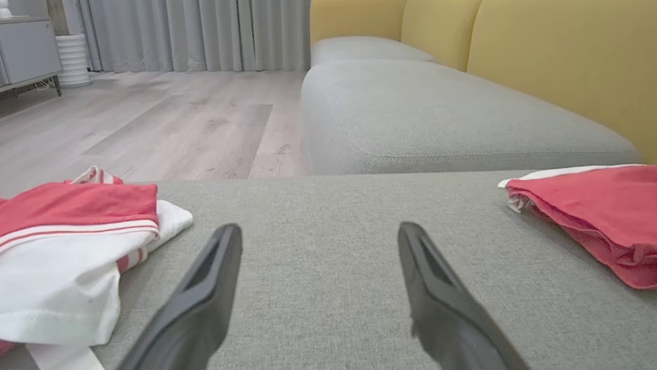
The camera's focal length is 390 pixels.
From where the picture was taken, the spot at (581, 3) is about 97 centimeters away.
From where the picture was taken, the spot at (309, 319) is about 24 centimeters away.
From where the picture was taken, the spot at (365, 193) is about 41 centimeters away.
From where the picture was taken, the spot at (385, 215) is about 36 centimeters away.
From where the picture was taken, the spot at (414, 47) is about 237 centimeters away.
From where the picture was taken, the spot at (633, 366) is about 21 centimeters away.
